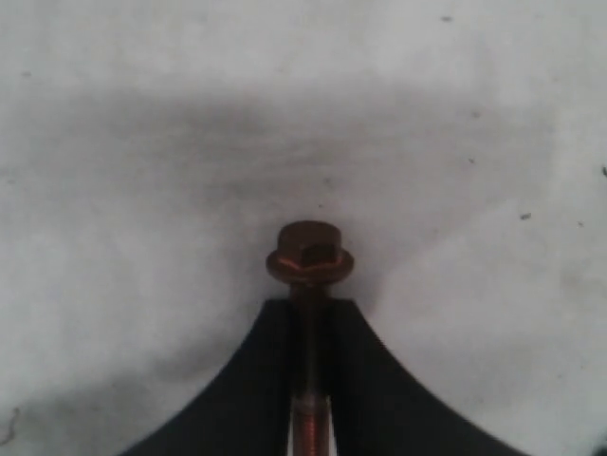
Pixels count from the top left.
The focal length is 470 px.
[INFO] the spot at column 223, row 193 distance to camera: 4.5in
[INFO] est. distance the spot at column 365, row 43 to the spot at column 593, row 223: 3.9in
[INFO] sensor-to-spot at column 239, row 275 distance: 4.8in
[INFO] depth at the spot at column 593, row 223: 6.1in
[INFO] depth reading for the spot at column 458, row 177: 5.3in
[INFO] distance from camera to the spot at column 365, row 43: 4.6in
